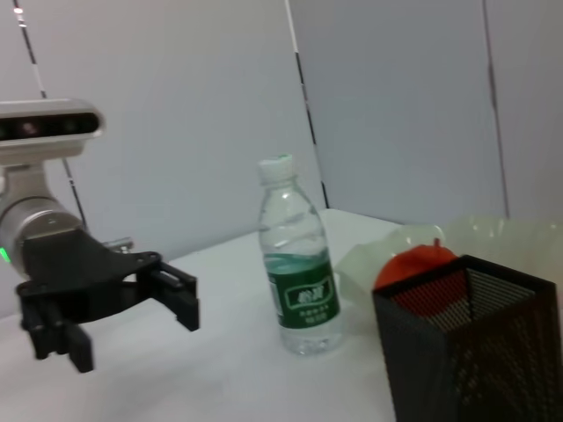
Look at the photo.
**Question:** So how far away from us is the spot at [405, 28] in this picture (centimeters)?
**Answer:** I'd estimate 66.5 cm.

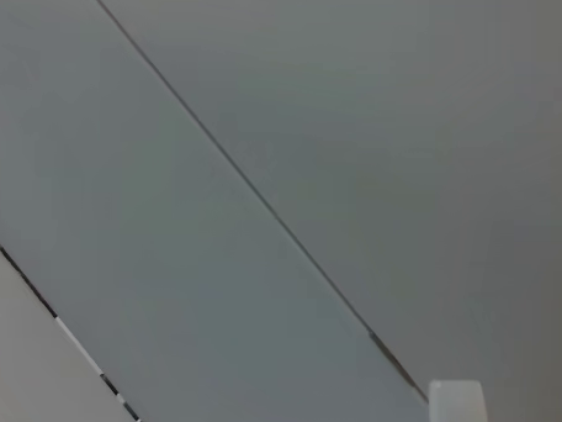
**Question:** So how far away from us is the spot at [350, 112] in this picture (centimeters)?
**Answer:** I'd estimate 44.7 cm.

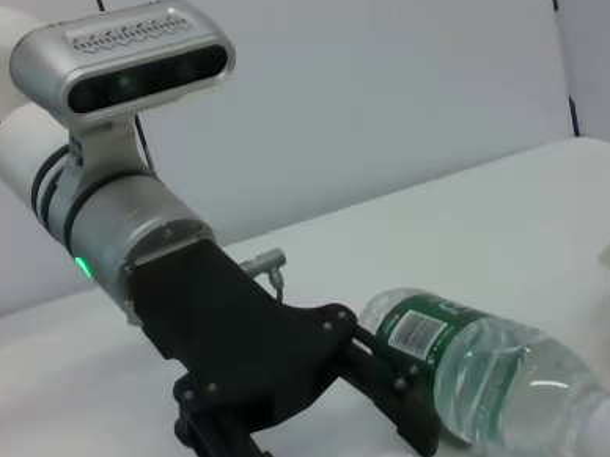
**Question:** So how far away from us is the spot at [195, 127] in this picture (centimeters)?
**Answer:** I'd estimate 85.2 cm.

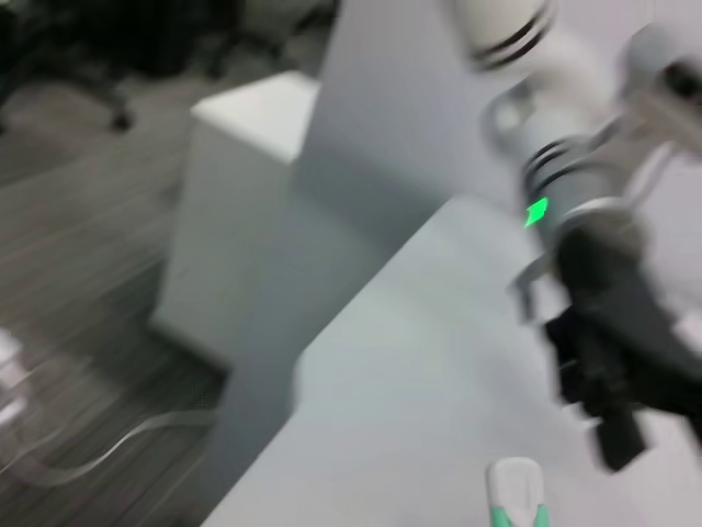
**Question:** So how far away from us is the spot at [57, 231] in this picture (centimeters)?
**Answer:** I'd estimate 177.9 cm.

